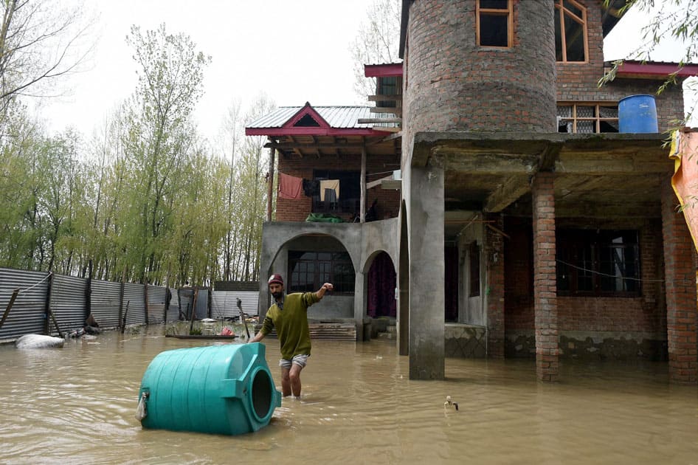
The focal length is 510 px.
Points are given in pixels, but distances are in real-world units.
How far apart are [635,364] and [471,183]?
534cm

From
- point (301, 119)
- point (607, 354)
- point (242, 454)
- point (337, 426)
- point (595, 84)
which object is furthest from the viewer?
point (301, 119)

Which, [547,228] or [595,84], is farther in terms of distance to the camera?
[595,84]

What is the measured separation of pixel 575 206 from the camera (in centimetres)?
1138

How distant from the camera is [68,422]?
5000mm

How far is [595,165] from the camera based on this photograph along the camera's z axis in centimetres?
830

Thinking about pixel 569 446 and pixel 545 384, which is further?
pixel 545 384

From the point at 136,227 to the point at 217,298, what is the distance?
20.2 ft

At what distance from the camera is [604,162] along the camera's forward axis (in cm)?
830

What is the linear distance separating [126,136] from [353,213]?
11.0 meters

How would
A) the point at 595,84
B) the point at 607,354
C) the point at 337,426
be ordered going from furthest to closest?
1. the point at 595,84
2. the point at 607,354
3. the point at 337,426

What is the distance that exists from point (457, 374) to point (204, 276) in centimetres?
2110

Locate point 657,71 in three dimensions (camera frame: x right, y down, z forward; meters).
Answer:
(8.32, -4.34, 13.69)

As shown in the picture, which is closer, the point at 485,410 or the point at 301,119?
the point at 485,410

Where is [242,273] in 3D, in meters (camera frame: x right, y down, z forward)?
(-6.40, 2.46, 30.39)

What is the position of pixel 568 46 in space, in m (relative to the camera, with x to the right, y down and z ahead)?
(6.58, -5.58, 15.18)

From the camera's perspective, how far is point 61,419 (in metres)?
5.12

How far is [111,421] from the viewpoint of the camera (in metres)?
5.07

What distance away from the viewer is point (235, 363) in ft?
14.9

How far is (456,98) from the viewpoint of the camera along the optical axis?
28.0 ft

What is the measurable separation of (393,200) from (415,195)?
11.1 meters

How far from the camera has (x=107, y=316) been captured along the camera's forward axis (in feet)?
57.0

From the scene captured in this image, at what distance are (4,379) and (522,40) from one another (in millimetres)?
9743
